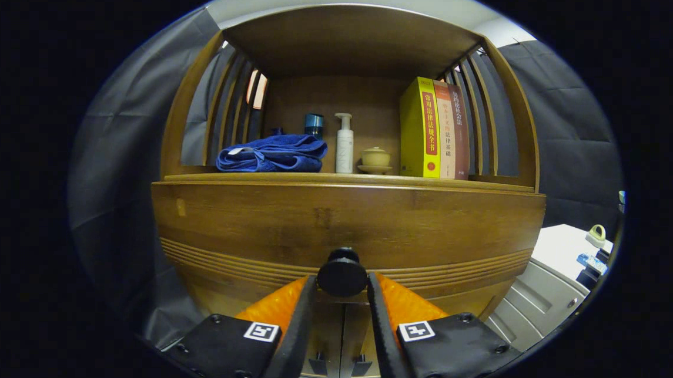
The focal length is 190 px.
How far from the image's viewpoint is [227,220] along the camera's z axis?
0.175m

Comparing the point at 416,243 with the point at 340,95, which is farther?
the point at 340,95

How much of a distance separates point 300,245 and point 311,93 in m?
0.607

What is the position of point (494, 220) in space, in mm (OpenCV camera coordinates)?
(174, 37, 158)

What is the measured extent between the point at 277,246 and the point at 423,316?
14.5cm

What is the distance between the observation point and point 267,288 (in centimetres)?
17.4

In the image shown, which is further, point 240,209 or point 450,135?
point 450,135

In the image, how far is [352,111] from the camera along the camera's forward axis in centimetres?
58.9

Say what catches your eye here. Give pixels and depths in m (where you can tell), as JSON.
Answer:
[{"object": "lidded tan cup", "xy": [375, 159], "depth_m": 0.482}, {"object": "countertop", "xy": [345, 178]}, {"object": "folded blue towel", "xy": [273, 153], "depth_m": 0.289}, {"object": "white pump bottle", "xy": [344, 144], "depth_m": 0.531}, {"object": "small dark jar", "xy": [314, 125], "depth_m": 0.513}, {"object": "round dark knob", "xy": [341, 273], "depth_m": 0.126}]

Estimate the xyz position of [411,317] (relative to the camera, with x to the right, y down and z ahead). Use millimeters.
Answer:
(38, 74, 71)

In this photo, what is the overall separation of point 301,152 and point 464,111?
410 millimetres

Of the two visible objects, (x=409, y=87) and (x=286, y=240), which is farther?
(x=409, y=87)

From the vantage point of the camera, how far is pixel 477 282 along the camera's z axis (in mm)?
160

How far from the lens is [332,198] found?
16.6 centimetres

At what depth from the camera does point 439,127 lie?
14.64 inches

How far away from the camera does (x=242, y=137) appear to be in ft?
1.525

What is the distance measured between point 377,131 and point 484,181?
37.9cm

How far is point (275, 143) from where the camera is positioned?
329mm
